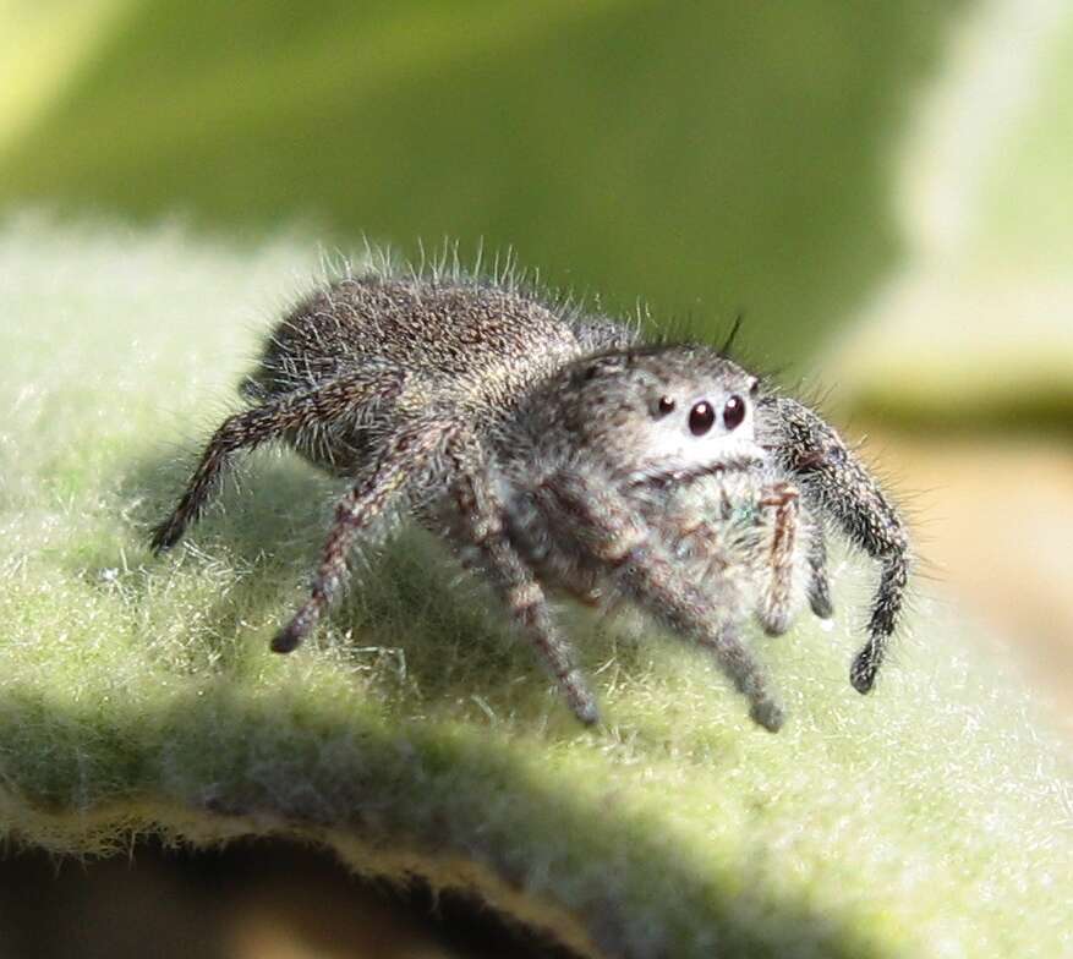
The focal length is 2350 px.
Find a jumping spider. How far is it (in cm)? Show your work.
Pixel: (562, 470)
Endpoints: (250, 378), (904, 568)
Apparent span = sqrt((904 - 250)**2 + (568 - 378)**2) = 681 px
True span ~ 1.1 cm
Distance from the camera = focal length * true span / apparent span = 2350 * 1.1 / 681 = 3.8 cm
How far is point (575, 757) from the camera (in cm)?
3.5
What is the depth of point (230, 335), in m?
0.051
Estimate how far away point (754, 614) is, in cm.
3.7
